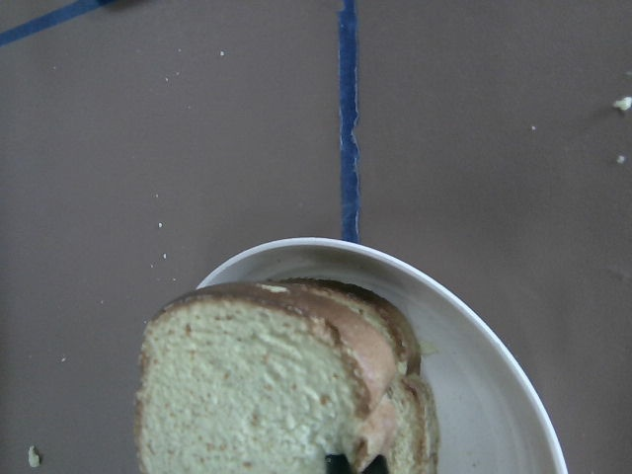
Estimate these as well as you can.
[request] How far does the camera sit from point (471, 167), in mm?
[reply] approximately 191 mm
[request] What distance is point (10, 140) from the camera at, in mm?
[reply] approximately 367 mm
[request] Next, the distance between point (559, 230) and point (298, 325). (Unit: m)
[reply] approximately 0.109 m
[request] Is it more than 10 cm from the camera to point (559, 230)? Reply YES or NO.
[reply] YES
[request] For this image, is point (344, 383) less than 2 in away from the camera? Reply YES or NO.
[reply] NO
